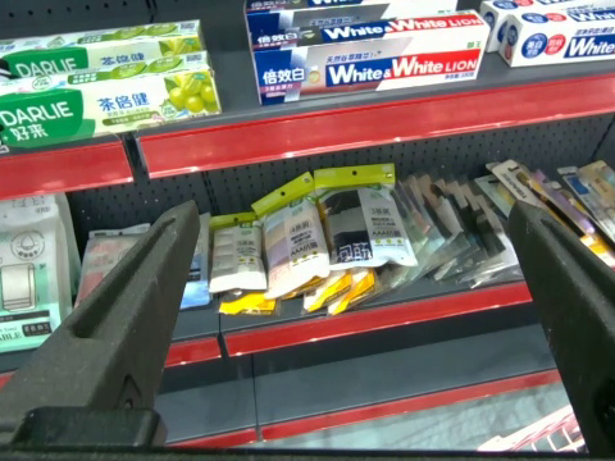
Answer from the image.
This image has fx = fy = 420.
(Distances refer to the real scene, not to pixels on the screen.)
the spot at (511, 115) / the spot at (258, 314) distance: 49 cm
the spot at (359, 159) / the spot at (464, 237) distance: 25 cm
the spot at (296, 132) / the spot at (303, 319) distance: 39 cm
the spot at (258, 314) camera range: 72 cm
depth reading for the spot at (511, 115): 42 cm
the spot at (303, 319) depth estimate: 71 cm
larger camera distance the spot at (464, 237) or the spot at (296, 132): the spot at (464, 237)
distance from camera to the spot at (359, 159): 82 cm
